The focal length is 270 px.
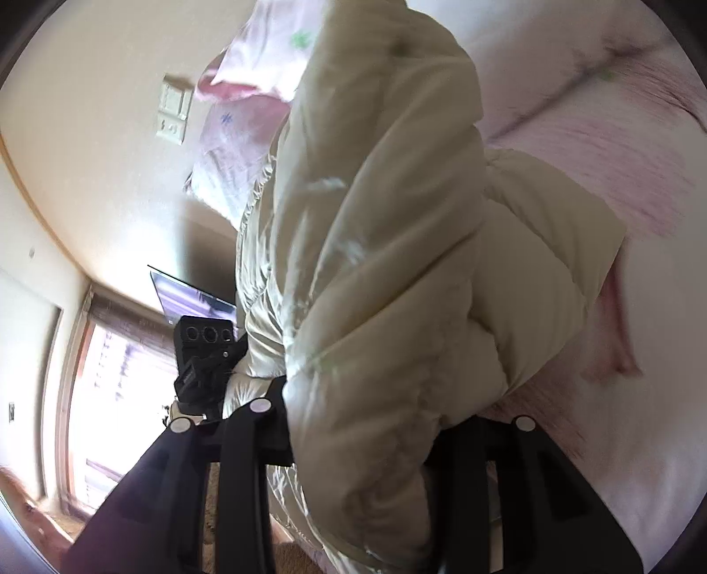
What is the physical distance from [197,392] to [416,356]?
0.297m

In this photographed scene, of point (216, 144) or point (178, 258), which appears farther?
point (178, 258)

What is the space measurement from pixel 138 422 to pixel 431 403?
5.278 m

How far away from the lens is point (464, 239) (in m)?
0.063

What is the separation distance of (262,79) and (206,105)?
26.3 cm

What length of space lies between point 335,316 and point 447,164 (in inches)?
1.90

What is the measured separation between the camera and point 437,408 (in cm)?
6.6

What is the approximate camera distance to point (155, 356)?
3591 millimetres

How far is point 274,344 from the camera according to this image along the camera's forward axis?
14.1 cm

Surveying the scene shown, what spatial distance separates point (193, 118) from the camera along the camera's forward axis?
43.4 cm

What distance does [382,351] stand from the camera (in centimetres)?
6.2

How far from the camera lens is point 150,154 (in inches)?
21.39

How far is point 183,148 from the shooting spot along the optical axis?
0.523 meters

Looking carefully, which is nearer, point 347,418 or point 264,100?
point 347,418

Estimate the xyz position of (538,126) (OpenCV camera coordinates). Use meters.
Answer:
(0.165, -0.143, 0.163)

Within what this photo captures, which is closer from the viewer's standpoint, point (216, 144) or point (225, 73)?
point (225, 73)

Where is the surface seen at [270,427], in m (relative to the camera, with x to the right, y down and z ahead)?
(-0.026, 0.045, 0.078)

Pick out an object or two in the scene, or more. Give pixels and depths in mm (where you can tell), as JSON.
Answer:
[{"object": "wall socket", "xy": [172, 115], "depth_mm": 423}, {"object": "screen", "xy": [190, 300]}, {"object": "bright window", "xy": [106, 389]}]
